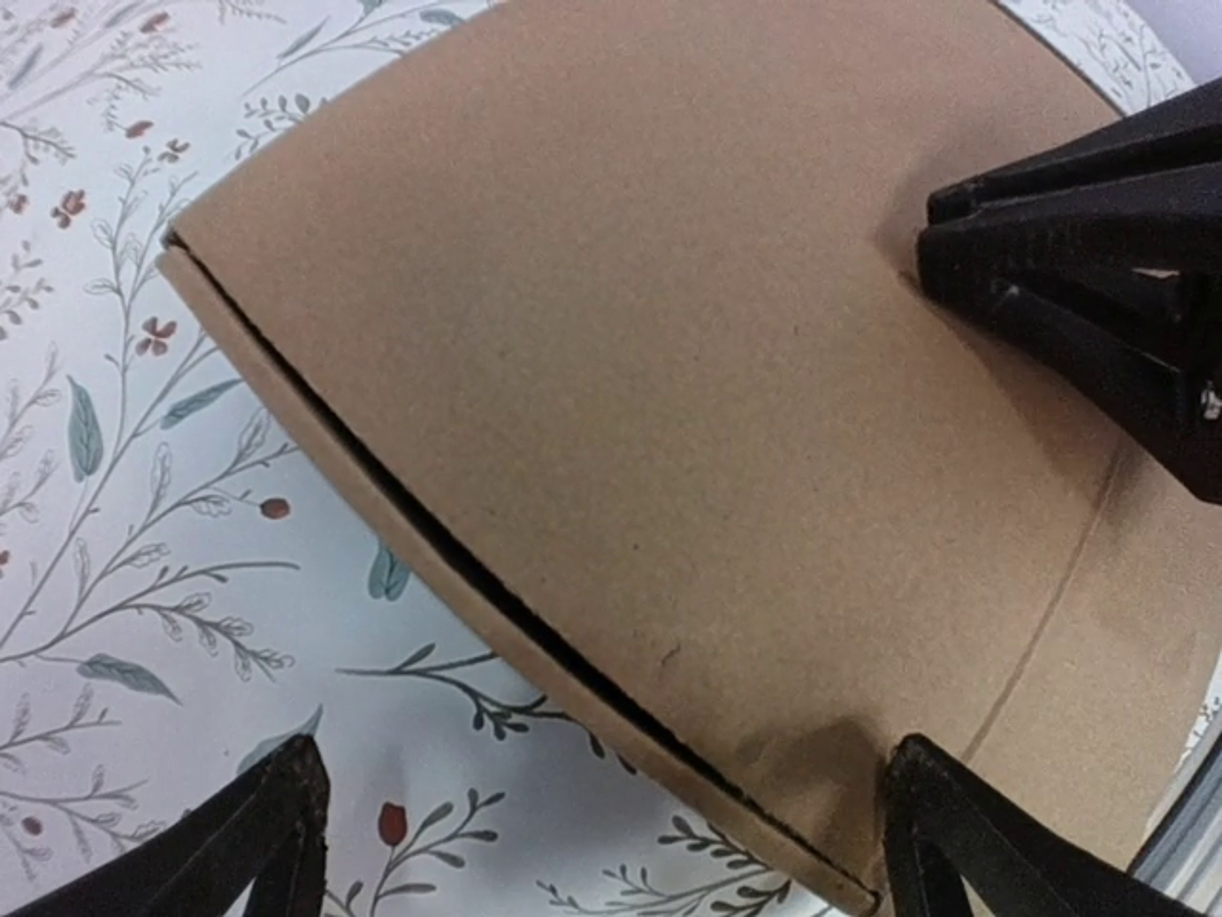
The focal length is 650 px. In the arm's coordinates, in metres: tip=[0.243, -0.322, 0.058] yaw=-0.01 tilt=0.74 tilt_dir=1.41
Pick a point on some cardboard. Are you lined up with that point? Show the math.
Cardboard: at (566, 291)
Where the gripper would land, going straight down: (574, 736)
Offset right in the image ~ -0.008 m
Offset up in the image ~ 0.081 m
Image right, in the arm's axes = (cos(yaw), sin(yaw)) = (cos(-0.01), sin(-0.01)) = (1.000, -0.010)
Image up, in the arm's axes = (-sin(yaw), cos(yaw)) = (0.010, 1.000)
Move = offset right * image right + offset up * image up = -0.008 * (1.000, -0.010) + 0.081 * (0.010, 1.000) = (-0.007, 0.081) m
Target = tip + move = (0.243, -0.322) + (-0.007, 0.081) = (0.236, -0.241) m
Length of the move = sqrt((-0.007)**2 + 0.081**2) = 0.081 m
Lined up (within 0.02 m)? 0.081 >= 0.02, so no
